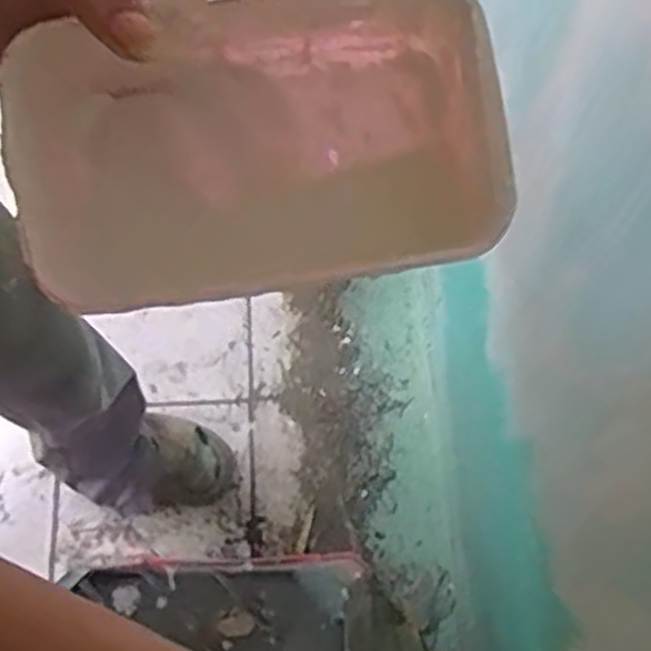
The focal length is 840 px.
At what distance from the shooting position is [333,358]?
1.279 meters

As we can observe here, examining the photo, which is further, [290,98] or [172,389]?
[172,389]

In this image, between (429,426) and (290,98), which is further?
(429,426)

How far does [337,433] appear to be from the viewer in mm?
1243

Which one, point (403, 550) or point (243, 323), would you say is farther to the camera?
point (243, 323)

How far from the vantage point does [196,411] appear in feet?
4.070

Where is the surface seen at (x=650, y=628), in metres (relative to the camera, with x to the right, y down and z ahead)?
(0.194, 0.181, 0.493)

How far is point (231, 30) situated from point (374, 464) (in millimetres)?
949

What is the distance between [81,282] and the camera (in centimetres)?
32.7

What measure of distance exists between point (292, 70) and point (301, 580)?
486 mm

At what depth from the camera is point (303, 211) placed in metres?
0.379

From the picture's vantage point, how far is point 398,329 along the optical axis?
1.279m

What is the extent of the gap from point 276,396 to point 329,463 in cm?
13.1

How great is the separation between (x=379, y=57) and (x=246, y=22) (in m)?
0.078

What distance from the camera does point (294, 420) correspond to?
1252mm

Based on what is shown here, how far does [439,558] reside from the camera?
1163 mm

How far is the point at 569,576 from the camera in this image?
24.84 inches

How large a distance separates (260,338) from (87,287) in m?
0.965

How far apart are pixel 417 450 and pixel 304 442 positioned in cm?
16.6

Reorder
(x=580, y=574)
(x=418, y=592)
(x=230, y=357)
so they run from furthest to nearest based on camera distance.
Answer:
(x=230, y=357), (x=418, y=592), (x=580, y=574)

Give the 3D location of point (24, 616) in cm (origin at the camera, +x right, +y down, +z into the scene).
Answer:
(-13.3, 12.9, 37.5)

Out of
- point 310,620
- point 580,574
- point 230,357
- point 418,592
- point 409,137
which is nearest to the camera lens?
point 409,137

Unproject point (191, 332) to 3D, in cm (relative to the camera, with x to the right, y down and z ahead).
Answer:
(-20.4, 1.1, 128.5)
